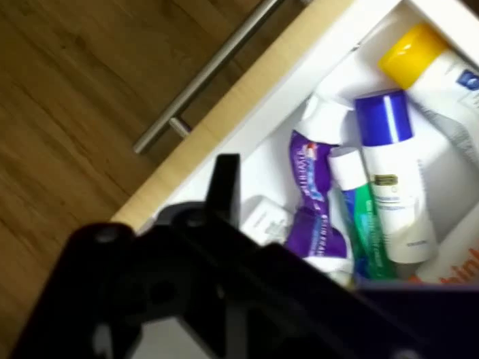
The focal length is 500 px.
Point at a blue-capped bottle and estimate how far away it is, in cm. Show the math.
Position in the image: (394, 189)
Endpoints: (378, 95), (414, 267)
Span in pixels = √((414 - 378)² + (267 - 95)²) = 176 px
Real span ≈ 12.7 cm
Depth = focal length · real span / span in pixels = 500 · 12.7 / 176 = 36.1 cm
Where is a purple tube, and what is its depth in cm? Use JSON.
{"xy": [316, 195], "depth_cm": 37.2}
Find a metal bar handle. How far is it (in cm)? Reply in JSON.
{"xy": [237, 43], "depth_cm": 33.3}
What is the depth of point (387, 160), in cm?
34.7
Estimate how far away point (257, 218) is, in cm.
39.0
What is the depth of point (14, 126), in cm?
132.6
